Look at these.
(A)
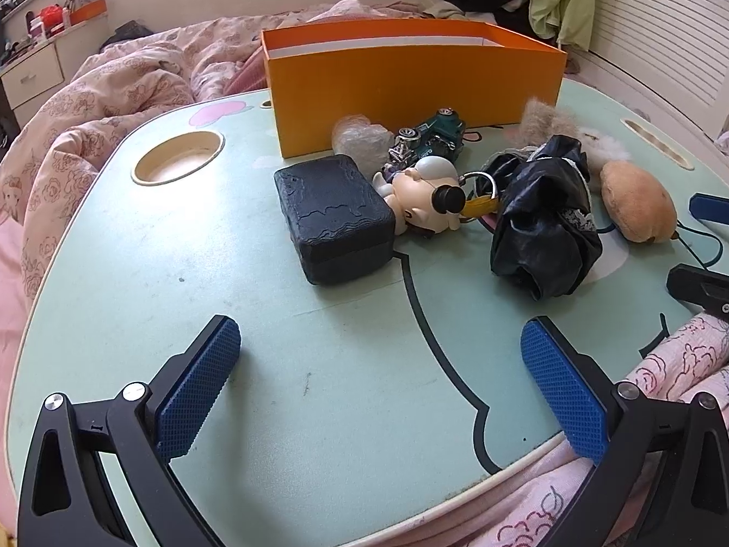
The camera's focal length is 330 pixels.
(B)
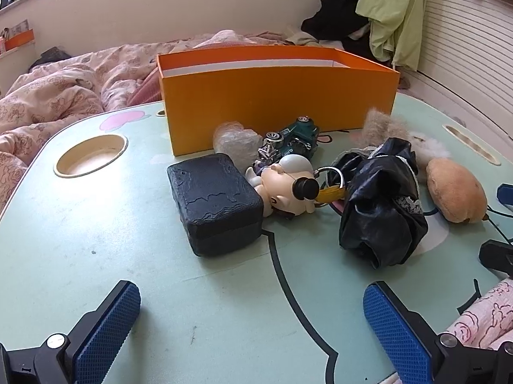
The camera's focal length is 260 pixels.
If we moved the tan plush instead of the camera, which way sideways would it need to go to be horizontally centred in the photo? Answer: left
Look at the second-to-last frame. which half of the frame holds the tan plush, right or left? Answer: right
